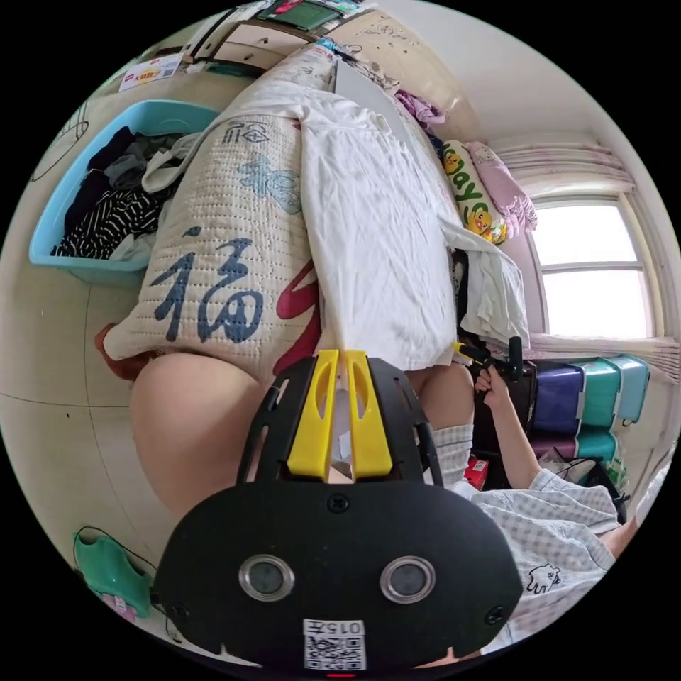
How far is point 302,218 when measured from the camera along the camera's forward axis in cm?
20.7

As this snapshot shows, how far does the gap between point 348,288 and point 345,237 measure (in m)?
0.070

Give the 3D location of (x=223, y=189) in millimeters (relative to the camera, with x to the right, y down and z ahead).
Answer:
(-125, -165, 145)

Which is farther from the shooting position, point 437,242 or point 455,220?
point 455,220

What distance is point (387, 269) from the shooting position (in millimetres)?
298

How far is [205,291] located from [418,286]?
37.3 centimetres

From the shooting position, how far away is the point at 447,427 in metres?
0.460

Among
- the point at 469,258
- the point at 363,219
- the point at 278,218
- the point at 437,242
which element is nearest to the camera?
the point at 278,218

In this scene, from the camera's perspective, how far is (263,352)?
0.583ft

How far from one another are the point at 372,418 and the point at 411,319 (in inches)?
12.14

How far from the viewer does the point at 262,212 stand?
17.0cm

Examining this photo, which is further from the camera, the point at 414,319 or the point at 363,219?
the point at 414,319

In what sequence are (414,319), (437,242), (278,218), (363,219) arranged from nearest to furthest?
(278,218) → (363,219) → (414,319) → (437,242)

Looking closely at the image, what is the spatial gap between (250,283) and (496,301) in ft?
2.576

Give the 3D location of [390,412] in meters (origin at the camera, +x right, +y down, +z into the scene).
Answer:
(0.020, 0.028, 0.080)

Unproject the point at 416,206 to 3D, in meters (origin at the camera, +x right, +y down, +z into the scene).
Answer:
(0.204, -0.390, 0.446)

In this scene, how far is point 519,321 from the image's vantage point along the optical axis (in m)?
0.602

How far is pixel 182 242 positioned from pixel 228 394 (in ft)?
0.481

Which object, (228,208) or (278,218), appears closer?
(228,208)

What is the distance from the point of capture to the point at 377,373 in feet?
0.335

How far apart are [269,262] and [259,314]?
5.2 cm

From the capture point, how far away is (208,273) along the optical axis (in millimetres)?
140

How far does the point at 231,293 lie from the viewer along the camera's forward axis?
0.496 feet
